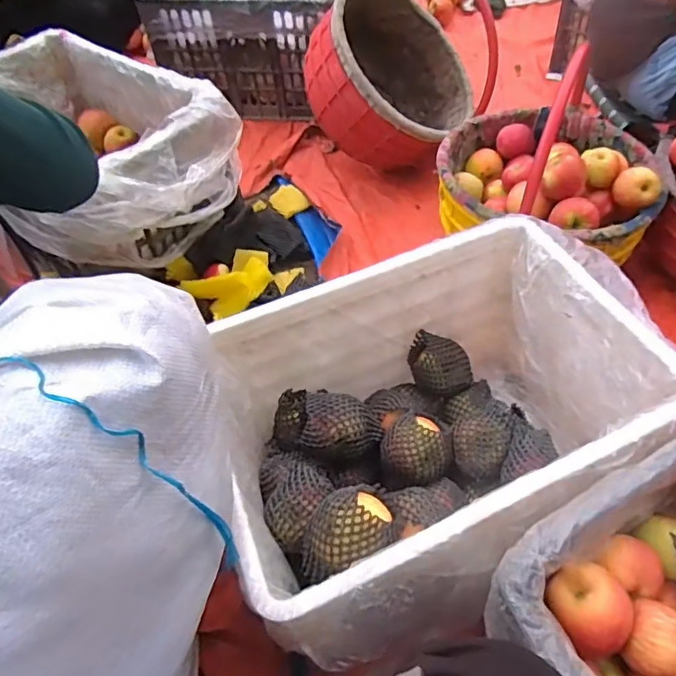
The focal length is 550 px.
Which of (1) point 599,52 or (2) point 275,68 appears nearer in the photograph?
(1) point 599,52

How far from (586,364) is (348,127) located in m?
0.744

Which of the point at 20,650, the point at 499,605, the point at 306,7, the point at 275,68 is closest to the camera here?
the point at 20,650

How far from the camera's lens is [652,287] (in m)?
1.005

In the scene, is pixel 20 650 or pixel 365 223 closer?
pixel 20 650

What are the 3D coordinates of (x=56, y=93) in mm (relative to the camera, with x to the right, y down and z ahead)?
(-612, -535, 1250)

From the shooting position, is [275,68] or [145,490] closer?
[145,490]

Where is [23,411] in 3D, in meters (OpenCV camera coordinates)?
(-0.183, 0.043, 0.337)

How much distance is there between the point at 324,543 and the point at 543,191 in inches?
26.13

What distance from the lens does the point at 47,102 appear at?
1.255 m

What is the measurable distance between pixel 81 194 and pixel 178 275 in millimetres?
444

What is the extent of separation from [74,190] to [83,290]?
0.245 metres

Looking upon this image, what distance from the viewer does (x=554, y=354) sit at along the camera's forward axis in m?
0.717

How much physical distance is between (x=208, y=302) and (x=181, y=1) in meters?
0.791

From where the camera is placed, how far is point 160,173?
2.990 feet

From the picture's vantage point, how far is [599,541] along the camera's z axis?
497 millimetres

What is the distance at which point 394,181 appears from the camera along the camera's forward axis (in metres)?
1.288

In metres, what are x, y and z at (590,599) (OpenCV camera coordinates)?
(0.221, 0.228, 0.466)

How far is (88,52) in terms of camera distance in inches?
46.02

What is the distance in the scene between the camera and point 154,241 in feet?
3.347

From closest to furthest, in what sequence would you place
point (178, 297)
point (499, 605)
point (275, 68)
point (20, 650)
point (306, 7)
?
point (20, 650) → point (499, 605) → point (178, 297) → point (306, 7) → point (275, 68)

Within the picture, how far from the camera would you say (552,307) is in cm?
70.1

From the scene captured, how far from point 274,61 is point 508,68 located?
2.271ft
